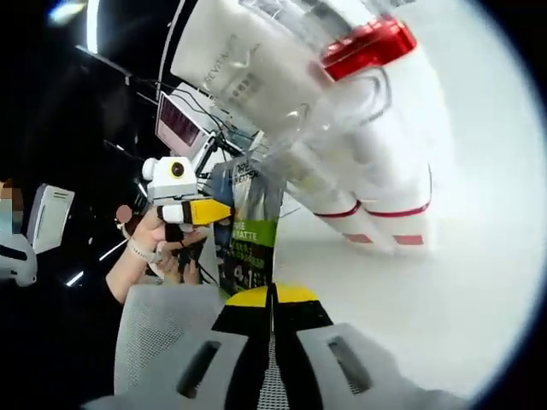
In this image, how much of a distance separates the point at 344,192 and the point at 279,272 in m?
0.159

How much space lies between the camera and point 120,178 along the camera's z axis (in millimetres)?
2881

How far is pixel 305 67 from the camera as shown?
5.3 centimetres

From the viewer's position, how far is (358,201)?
65 mm

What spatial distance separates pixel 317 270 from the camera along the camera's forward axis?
15.9 cm

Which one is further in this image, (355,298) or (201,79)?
(355,298)

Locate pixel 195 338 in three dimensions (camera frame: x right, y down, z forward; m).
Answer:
(-0.028, 0.050, 0.048)

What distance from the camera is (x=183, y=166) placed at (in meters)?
0.248

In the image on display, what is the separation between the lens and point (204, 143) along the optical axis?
0.512m

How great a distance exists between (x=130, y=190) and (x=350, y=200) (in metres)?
4.589

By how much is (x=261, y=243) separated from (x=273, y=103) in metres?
0.100

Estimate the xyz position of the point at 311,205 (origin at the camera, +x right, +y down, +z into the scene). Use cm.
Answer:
(1.7, 0.1, 7.8)

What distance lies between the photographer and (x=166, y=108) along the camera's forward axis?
48.0 cm

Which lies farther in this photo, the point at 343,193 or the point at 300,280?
the point at 300,280

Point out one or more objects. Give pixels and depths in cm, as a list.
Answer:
- dark sachet (249, 231): 15.0 cm

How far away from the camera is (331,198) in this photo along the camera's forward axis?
0.219 feet

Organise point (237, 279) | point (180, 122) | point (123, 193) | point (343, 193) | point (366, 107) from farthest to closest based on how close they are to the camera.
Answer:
point (123, 193), point (180, 122), point (237, 279), point (343, 193), point (366, 107)

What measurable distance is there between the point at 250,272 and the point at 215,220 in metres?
0.066
